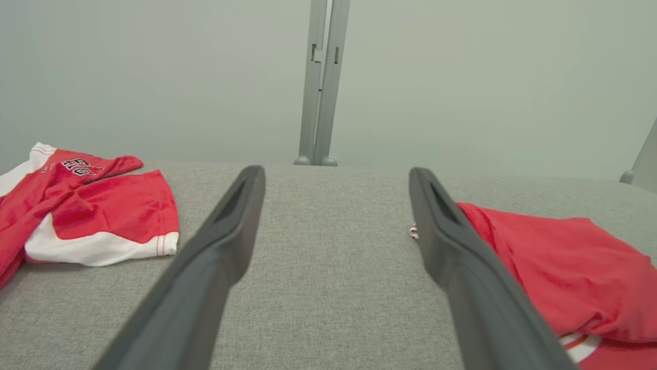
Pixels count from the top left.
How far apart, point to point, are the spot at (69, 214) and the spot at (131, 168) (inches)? Roughly 5.8 in in a straight line.
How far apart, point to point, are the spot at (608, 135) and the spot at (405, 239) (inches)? Roughly 37.6 in in a straight line.
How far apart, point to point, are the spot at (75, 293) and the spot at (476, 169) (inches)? Roughly 36.1 in in a straight line.
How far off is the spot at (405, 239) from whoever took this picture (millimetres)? Depth: 364 mm.
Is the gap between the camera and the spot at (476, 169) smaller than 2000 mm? yes
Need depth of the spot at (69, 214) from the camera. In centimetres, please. It's roughly 30.9 cm from the lens.
